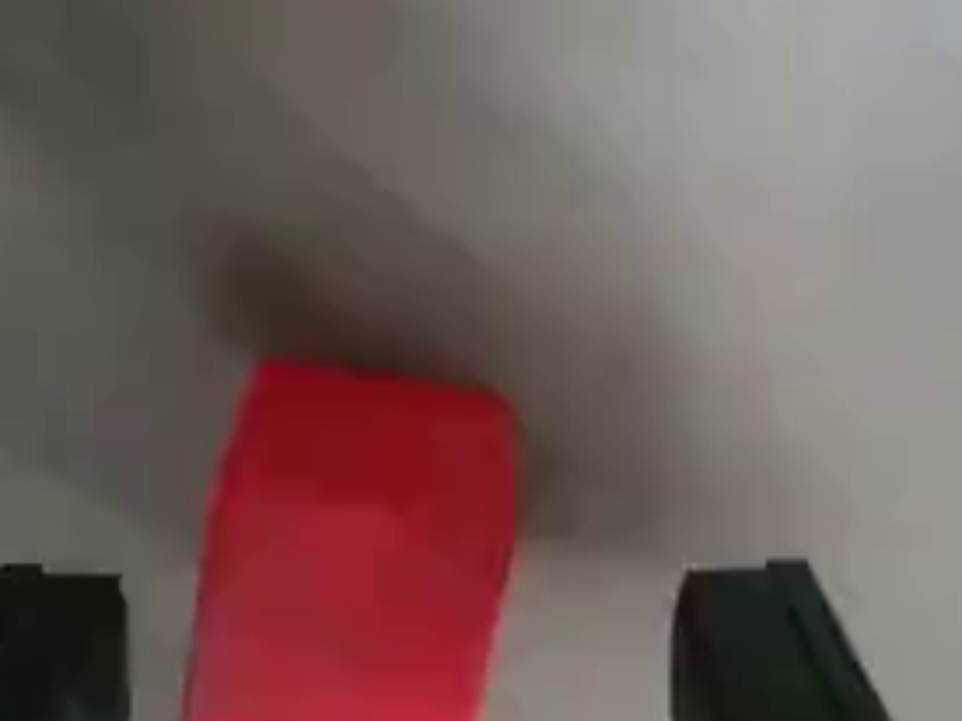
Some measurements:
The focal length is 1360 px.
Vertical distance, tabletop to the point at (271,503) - 3.4 centimetres
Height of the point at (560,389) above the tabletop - 0.0 centimetres
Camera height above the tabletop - 16.9 centimetres
